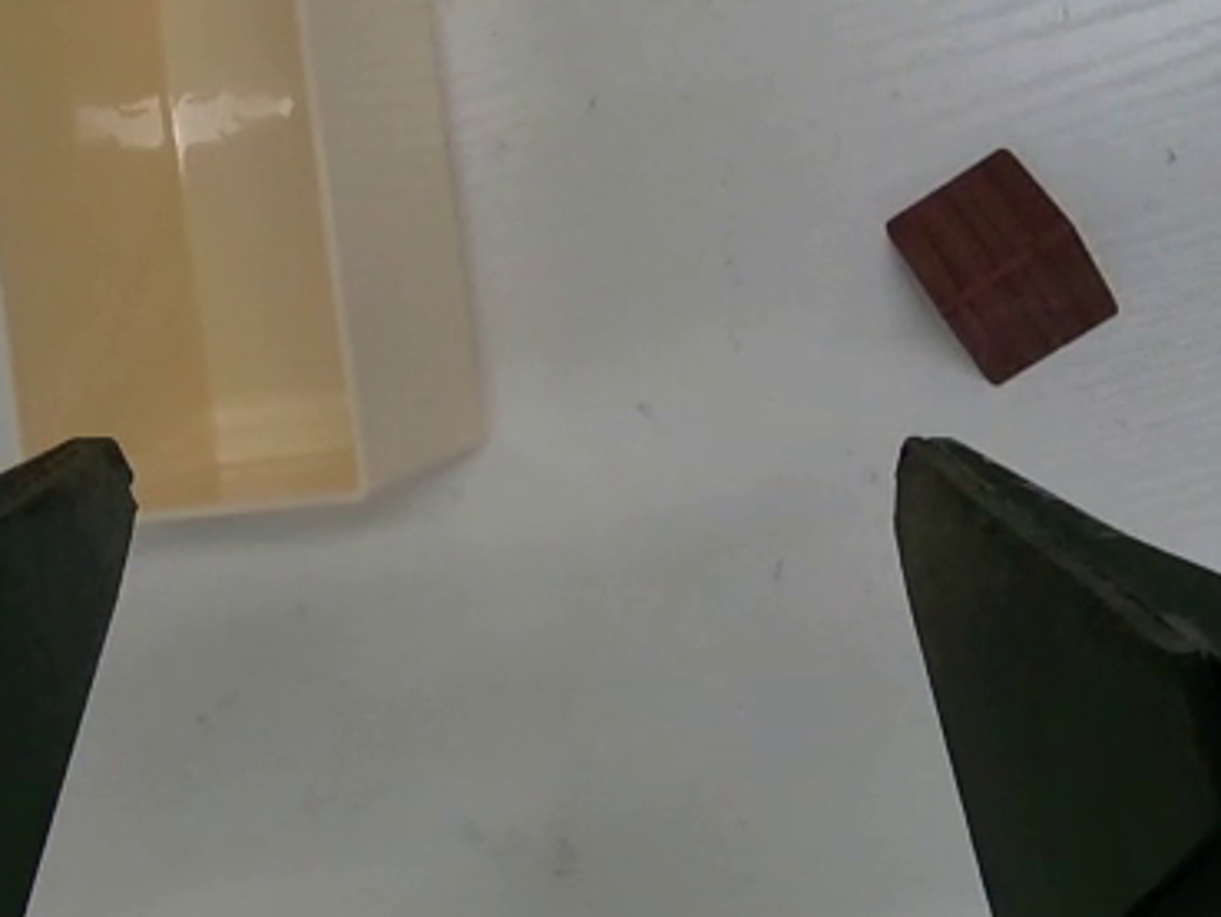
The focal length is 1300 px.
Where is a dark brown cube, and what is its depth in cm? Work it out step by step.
Position in the image: (1000, 263)
Edge pixels: (951, 185), (1056, 349)
Apparent size = √((1056 - 951)² + (349 - 185)²) = 195 px
Physical size ≈ 3.9 cm
Distance from the camera = focal length · physical size / apparent size = 1300 · 3.9 / 195 = 26.0 cm
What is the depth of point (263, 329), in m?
0.310
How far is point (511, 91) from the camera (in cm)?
29.3
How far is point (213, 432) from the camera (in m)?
0.313
